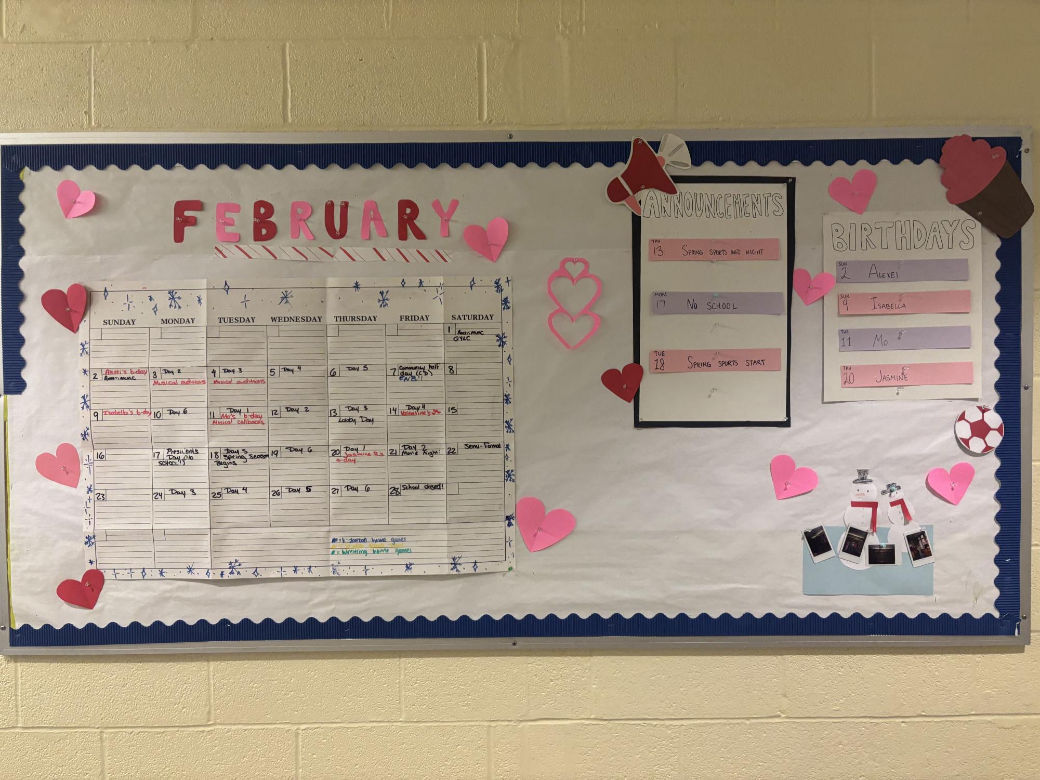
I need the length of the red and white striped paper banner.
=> 0.54 meters
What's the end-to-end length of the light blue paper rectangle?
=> 0.30 meters
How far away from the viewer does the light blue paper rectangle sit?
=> 1.54 meters
